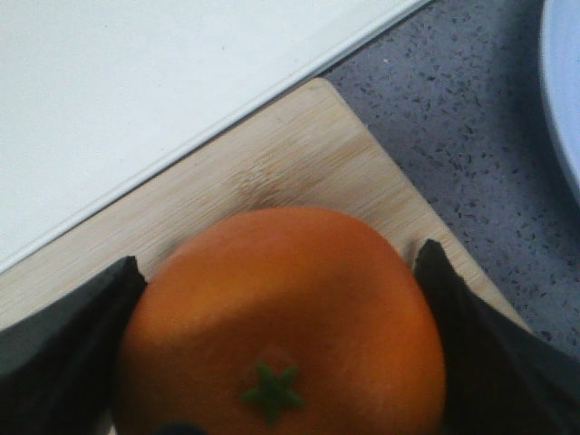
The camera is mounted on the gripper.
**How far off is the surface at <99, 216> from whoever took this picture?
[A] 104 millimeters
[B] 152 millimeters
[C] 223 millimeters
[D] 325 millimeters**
[B]

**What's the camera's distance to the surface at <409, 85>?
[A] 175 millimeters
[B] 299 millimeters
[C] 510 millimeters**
[A]

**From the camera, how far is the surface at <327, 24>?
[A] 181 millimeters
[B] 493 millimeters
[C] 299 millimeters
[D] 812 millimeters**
[A]

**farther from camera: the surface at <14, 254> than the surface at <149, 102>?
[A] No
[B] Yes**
[A]

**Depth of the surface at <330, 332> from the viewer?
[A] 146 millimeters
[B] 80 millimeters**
[B]

